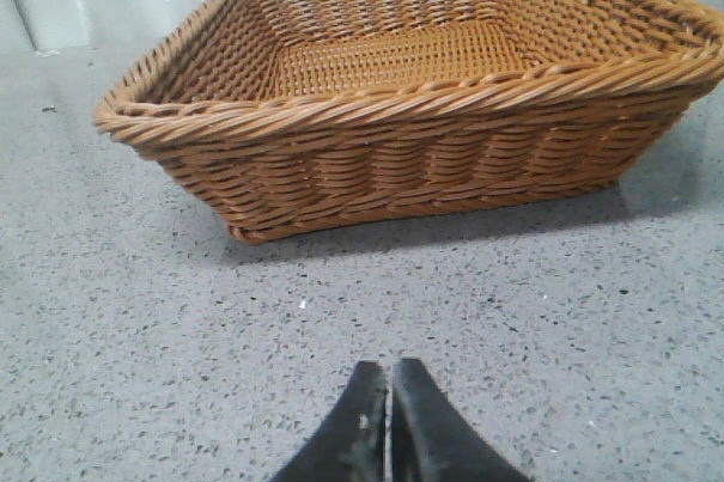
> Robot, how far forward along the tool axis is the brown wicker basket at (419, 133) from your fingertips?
4.4 inches
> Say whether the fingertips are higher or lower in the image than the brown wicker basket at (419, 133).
Lower
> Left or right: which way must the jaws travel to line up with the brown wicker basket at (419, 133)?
Right
